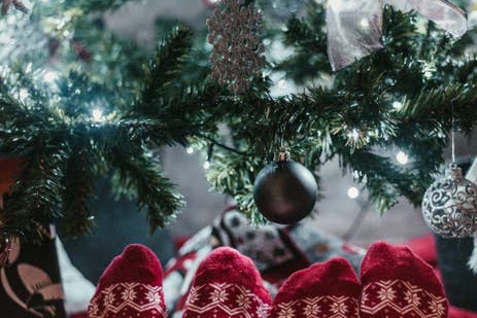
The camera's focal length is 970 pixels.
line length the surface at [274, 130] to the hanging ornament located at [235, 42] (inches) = 4.3
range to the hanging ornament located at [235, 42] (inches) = 43.4
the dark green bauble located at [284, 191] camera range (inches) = 43.3
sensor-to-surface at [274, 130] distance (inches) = 44.2
